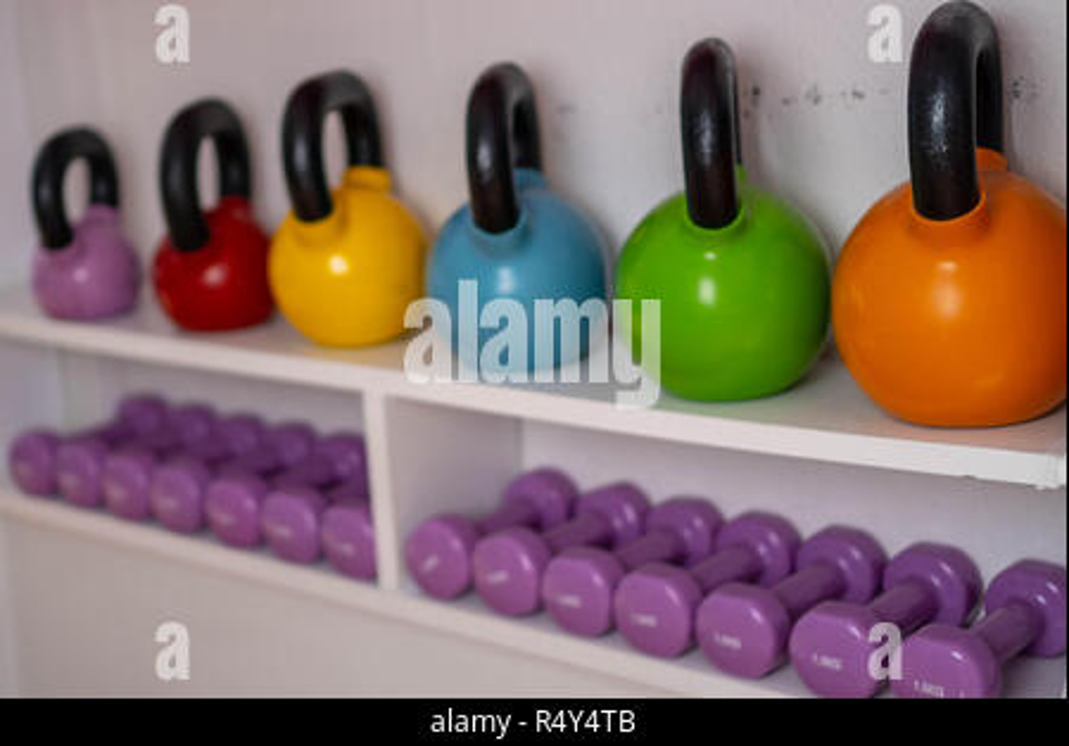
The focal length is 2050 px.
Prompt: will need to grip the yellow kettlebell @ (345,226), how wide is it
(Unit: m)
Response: 0.12 metres

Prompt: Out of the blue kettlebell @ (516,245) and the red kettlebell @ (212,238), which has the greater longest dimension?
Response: the blue kettlebell

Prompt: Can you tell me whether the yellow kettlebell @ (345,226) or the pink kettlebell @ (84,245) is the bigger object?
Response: the yellow kettlebell

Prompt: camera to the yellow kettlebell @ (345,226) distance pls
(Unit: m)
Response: 1.72 metres

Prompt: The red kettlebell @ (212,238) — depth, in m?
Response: 1.85 metres

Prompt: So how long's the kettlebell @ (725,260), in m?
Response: 0.26 metres

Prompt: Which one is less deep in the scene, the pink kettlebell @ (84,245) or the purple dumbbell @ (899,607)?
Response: the purple dumbbell

